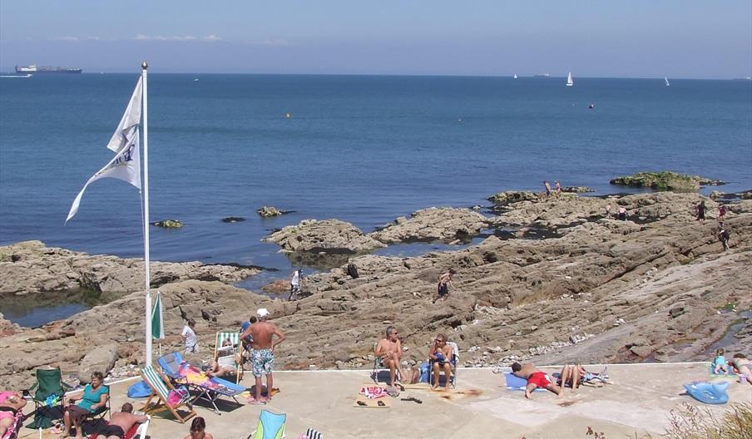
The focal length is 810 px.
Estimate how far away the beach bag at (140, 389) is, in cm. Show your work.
Edges: (127, 390), (151, 390)
True size ≈ 39.0 cm
Apparent size = 151 - 127 = 24 px
Distance from the camera = focal length × true size / apparent size = 810 × 39.0 / 24 = 1316.2 cm
